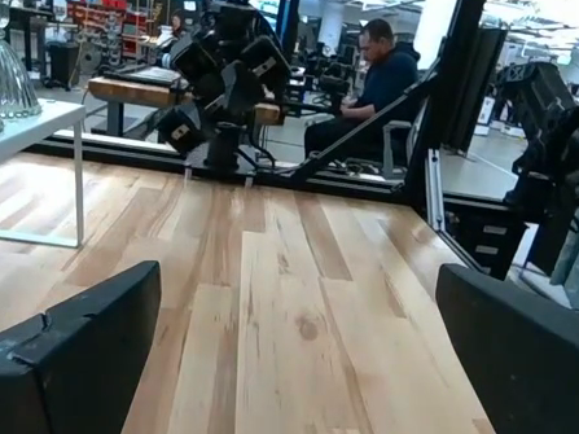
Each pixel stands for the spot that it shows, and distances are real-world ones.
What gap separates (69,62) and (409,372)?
3455 mm

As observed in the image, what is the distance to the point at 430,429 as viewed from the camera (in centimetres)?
31.2

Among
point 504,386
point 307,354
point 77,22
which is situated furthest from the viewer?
point 77,22

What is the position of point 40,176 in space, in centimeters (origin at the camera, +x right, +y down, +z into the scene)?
(-37.3, -6.0, 60.5)

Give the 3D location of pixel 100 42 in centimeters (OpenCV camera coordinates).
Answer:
(-142.5, -131.6, 306.3)

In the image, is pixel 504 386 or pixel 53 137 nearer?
pixel 504 386

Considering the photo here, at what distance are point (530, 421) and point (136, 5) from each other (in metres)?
3.51

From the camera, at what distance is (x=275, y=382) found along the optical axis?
1.067 ft

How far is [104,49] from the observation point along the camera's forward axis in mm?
3079

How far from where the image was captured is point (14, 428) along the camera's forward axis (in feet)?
0.17

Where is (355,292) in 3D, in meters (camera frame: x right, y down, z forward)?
(0.072, 0.083, 0.470)

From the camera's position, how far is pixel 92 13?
9.882ft

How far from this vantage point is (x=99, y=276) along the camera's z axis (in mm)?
409

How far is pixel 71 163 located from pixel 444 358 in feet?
2.04

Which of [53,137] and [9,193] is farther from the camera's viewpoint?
[53,137]

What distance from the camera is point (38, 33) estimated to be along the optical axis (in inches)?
119.34

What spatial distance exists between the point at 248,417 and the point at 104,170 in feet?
1.73

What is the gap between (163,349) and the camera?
1.103ft

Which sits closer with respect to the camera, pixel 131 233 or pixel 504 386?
pixel 504 386

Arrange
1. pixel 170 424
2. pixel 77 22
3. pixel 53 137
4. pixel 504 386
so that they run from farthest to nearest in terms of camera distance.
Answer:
pixel 77 22 > pixel 53 137 > pixel 170 424 > pixel 504 386

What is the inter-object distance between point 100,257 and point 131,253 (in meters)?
0.03

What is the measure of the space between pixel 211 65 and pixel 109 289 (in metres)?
0.49

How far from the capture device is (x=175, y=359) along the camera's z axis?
328 millimetres
